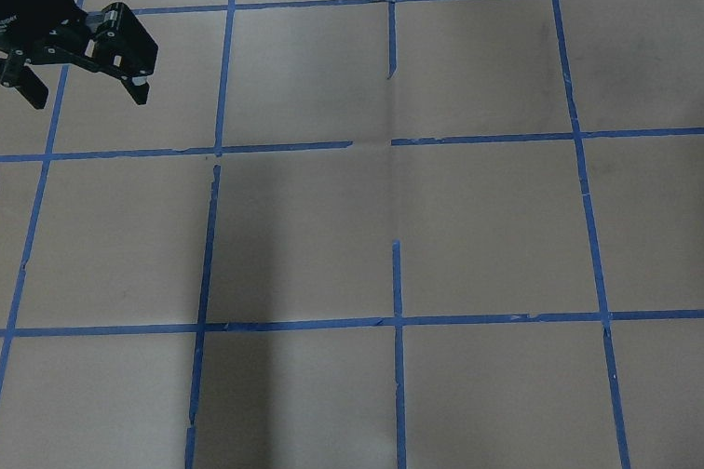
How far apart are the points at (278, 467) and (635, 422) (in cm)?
40.1
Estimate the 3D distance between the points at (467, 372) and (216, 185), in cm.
40.2
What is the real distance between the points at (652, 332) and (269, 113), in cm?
56.6
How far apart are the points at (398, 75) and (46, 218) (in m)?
0.513
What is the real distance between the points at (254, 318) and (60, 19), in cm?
45.4
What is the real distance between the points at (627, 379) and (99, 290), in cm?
64.9
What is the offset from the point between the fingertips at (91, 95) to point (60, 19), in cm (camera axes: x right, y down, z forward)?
2.7, -4.5, -11.0
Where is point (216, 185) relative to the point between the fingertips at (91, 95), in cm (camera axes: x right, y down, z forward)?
3.5, 9.5, 29.8
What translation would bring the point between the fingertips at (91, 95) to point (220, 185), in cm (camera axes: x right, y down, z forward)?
4.0, 9.5, 29.9
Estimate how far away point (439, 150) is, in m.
0.875
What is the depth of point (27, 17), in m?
0.441
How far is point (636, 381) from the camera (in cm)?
74.5
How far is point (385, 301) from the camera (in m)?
0.796
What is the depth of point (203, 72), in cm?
94.7
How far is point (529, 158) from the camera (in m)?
0.863
